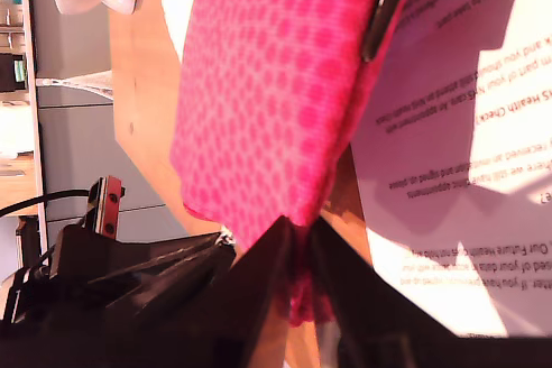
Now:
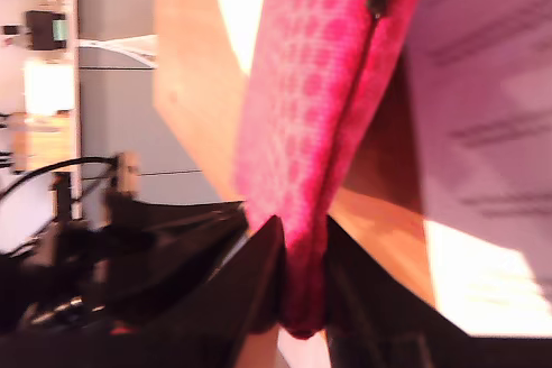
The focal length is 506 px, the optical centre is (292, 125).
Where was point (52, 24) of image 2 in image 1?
[13, 65]
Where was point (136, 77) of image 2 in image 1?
[97, 113]
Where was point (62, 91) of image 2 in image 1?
[23, 132]
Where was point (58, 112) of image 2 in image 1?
[21, 155]
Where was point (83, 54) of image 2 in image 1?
[43, 93]
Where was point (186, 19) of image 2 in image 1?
[138, 49]
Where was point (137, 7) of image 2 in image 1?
[97, 42]
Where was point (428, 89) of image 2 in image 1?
hidden
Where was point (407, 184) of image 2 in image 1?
[342, 188]
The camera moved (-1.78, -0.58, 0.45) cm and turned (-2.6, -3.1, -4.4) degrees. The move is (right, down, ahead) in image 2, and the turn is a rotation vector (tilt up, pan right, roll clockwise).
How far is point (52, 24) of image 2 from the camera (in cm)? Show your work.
In image 1: (13, 65)
Lens distortion: small
With the camera's turn undone = (13, 65) rotated by (2.6, 3.1, 4.4) degrees = (52, 24)
Parallax in x = 52 - 52 = 0 px, too small to triangulate
Depth by eye: about 272.3 cm
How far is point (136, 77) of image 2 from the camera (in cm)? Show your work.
In image 1: (97, 113)
Lens distortion: small
With the camera's turn undone = (97, 113) rotated by (2.6, 3.1, 4.4) degrees = (130, 77)
Parallax in x = 130 - 136 = -6 px, too small to triangulate
Depth by eye: about 260.9 cm
